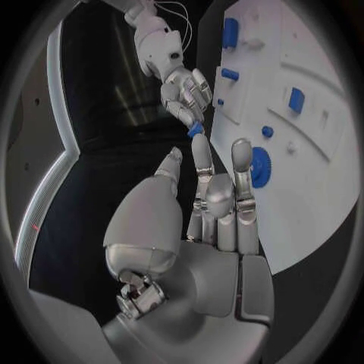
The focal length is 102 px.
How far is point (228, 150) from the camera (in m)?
0.26
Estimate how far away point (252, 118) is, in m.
0.16
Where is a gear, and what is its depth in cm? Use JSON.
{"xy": [261, 168], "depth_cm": 13.9}
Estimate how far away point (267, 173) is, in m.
0.13
